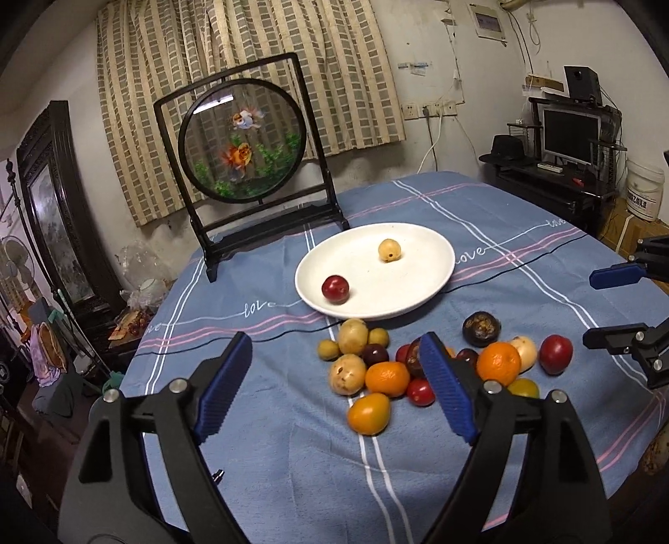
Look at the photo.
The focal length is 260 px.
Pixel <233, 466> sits 18.8 centimeters from the camera.
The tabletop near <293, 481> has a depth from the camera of 16.8 centimeters.
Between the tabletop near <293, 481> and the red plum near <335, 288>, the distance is 25.3 centimeters.
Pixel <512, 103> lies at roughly 109.2 centimeters from the camera.
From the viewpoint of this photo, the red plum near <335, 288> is 35.7 centimeters away.
